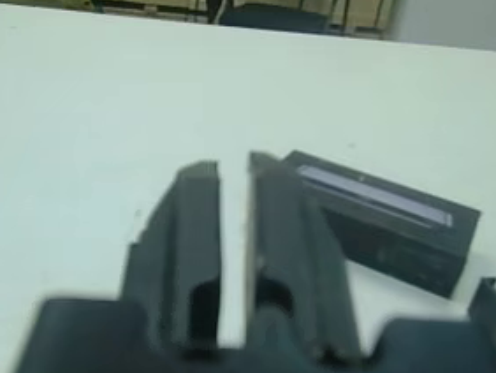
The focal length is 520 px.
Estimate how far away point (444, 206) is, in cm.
27.3
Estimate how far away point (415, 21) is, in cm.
278.7
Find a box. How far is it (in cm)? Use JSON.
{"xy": [398, 231], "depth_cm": 25.5}
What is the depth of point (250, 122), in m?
0.42
